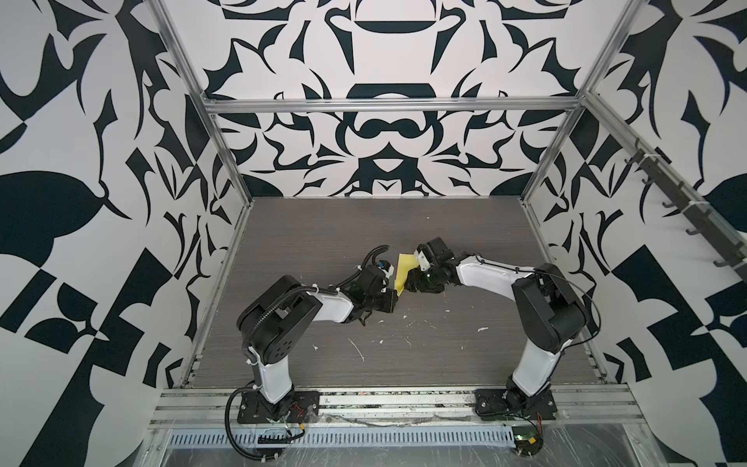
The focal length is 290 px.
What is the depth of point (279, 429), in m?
0.74
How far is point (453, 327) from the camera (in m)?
0.89
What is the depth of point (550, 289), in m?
0.55
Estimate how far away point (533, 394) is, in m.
0.63
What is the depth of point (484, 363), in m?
0.83
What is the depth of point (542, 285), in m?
0.55
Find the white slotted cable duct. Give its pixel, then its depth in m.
(312, 436), 0.717 m
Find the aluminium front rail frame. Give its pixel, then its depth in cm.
(590, 406), 76.9 cm
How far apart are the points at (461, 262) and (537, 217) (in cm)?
73.1
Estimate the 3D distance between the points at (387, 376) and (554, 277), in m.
0.51
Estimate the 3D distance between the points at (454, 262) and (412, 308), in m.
0.28
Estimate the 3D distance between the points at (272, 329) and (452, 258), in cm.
45.0
